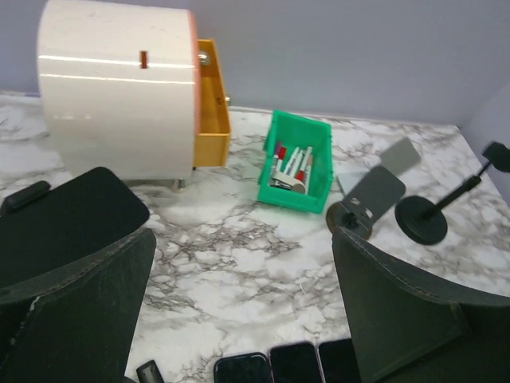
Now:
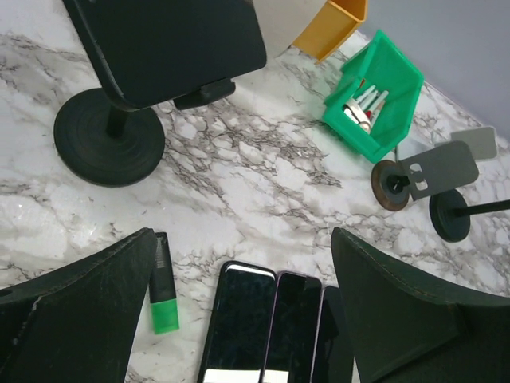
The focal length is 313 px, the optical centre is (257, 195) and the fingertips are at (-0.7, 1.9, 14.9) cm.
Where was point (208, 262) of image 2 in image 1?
[200, 369]
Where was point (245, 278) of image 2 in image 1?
[237, 371]
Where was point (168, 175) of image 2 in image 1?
[142, 309]
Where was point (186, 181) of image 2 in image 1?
[159, 306]
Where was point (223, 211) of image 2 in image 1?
[199, 318]
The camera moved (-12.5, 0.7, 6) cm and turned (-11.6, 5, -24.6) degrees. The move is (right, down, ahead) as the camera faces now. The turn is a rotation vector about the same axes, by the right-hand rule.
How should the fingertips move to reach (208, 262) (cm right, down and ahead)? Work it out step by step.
Match in image 1: (200, 369)
Lens distortion: small
With the camera's turn undone = (200, 369) rotated by (11.6, -5, 24.6) degrees = (126, 257)
Shift in x = 126 - 208 = -82 px
Pixels from centre = 126 - 257 = -131 px
Depth = (focal length × move right - pixels from centre × move ahead) / shift = (313 × (-12.5) - (-131) × 6) / (-82) = (-3912.5 - (-786)) / (-82) = -3126.5 / (-82) = 38.1 cm
Right of the camera = (x - centre x) × depth / focal length = (208 - 257) × 38.1 / 313 = -6.0 cm
Down from the camera = (y - centre y) × depth / focal length = (262 - 195) × 38.1 / 313 = 8.2 cm
From the fingertips = (right, down, depth) - fingertips = (-6.0, 8.2, 38.1) - (-0.7, 1.9, 14.9) = (-5.3, 6.3, 23.2) cm
If I closed now, would that point be between the fingertips? no
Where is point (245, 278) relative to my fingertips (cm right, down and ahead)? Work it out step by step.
Match in image 1: (237, 371)
Lens distortion: small
With the camera's turn undone = (237, 371) rotated by (11.6, -5, 24.6) degrees = (158, 272)
Shift in x = 158 - 245 = -87 px
Pixels from centre = 158 - 257 = -99 px
Depth = (focal length × move right - pixels from centre × move ahead) / shift = (313 × (-12.5) - (-99) × 6) / (-87) = (-3912.5 - (-594)) / (-87) = -3318.5 / (-87) = 38.1 cm
Right of the camera = (x - centre x) × depth / focal length = (245 - 257) × 38.1 / 313 = -1.5 cm
Down from the camera = (y - centre y) × depth / focal length = (278 - 195) × 38.1 / 313 = 10.1 cm
From the fingertips = (right, down, depth) - fingertips = (-1.5, 10.1, 38.1) - (-0.7, 1.9, 14.9) = (-0.8, 8.2, 23.2) cm
If I closed now, would that point be between the fingertips? no
